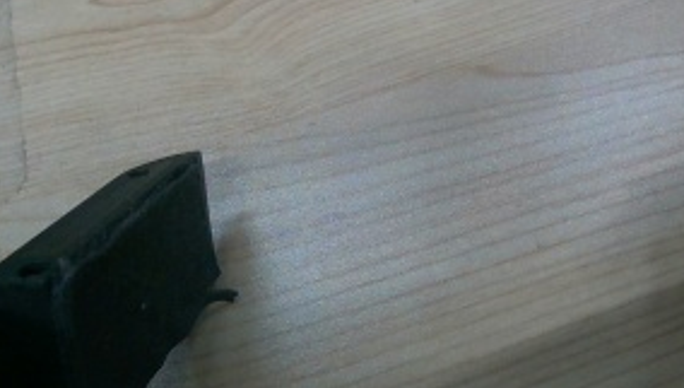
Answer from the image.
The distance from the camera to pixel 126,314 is 7.6 cm.
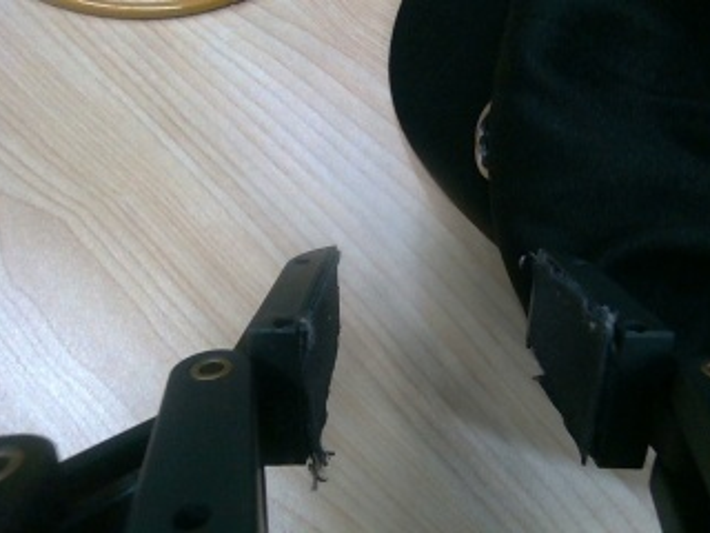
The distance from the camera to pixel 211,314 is 15.6 cm.
